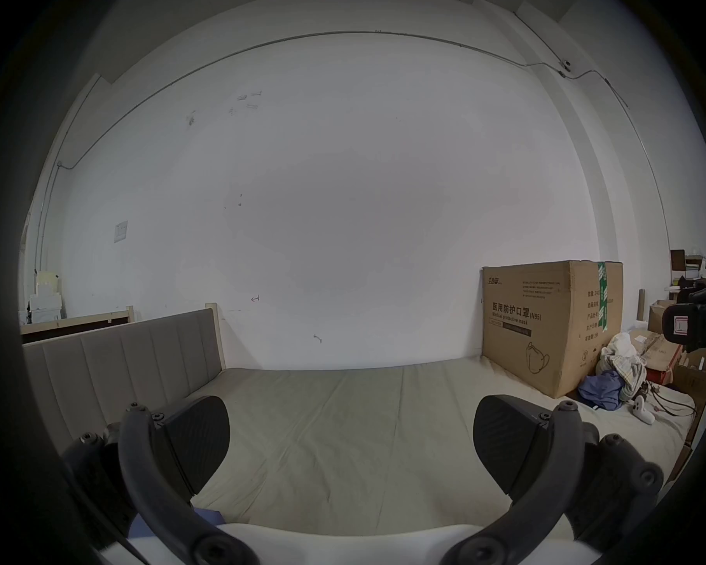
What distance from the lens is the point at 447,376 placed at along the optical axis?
886 mm

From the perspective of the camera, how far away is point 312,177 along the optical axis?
3.685 ft

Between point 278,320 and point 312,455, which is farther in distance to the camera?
point 278,320

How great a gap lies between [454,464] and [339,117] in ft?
5.492

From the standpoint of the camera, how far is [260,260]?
1127 millimetres

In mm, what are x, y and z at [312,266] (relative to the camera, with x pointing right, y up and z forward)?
(-210, 83, 1126)

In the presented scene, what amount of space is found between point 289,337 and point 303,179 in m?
0.869

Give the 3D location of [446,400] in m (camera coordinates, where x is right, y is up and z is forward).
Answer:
(0.343, -0.429, 0.684)

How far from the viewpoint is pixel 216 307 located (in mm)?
1121

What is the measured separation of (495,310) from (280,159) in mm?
1456

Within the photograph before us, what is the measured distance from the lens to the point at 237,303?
1127 mm

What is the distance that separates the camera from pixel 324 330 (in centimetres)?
112.5

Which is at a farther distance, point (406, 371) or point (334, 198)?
point (334, 198)

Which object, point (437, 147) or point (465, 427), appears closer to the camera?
point (465, 427)

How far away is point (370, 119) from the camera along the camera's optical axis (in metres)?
1.118

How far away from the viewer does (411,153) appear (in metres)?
1.116

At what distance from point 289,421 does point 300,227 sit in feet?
2.987

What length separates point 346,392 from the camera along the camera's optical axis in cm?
82.8

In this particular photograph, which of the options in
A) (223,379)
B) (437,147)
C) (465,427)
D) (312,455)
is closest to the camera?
(312,455)

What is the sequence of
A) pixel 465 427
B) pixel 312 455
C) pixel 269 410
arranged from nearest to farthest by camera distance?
pixel 312 455, pixel 465 427, pixel 269 410

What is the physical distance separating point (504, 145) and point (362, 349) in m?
1.647

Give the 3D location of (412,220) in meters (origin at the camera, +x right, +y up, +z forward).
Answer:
(0.315, 0.332, 1.119)

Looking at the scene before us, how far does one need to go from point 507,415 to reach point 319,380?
1010 millimetres
